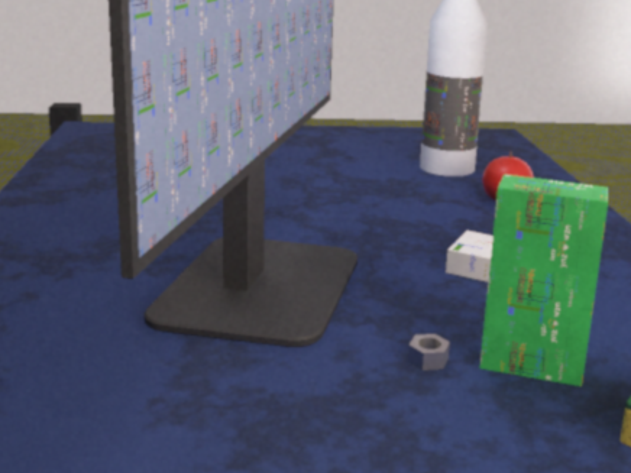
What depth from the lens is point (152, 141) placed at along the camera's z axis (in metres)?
0.533

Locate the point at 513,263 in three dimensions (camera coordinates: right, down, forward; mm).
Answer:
(165, 24, 659)

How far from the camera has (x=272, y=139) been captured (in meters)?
0.807

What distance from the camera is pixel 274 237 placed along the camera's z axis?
38.50 inches

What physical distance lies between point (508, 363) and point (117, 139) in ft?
1.262

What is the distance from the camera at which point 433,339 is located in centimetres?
71.9

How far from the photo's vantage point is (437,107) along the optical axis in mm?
1199

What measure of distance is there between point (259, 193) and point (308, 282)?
0.106 m

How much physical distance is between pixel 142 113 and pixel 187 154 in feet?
0.274

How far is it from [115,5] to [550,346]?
43.9 centimetres

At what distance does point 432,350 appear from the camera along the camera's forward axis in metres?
0.698

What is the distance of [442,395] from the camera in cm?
66.5

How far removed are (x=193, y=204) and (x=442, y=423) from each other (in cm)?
25.5

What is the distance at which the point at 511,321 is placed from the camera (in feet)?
2.223

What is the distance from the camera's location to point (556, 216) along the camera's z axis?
2.074 ft

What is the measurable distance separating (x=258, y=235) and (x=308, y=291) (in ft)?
0.256

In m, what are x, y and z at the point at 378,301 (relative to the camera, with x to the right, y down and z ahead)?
(0.065, 0.066, 0.823)

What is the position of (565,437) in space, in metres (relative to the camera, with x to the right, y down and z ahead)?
(0.192, 0.155, 0.612)
